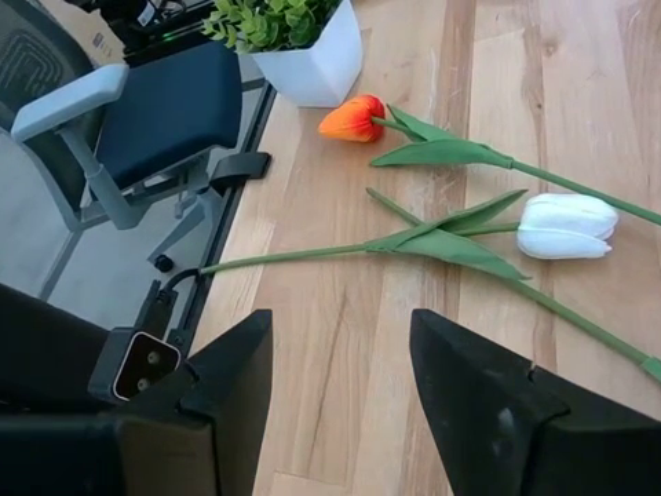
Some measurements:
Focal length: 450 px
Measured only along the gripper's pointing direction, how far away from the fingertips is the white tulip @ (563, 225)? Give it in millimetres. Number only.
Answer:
119
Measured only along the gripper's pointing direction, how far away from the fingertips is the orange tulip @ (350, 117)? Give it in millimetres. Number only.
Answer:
251
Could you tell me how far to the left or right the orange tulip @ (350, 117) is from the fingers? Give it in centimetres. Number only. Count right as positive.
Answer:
2.9
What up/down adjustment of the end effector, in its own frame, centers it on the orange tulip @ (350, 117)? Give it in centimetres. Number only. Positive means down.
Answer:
-3.2
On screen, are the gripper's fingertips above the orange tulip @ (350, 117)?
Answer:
nope
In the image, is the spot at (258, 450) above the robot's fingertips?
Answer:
nope
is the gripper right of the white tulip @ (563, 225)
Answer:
nope
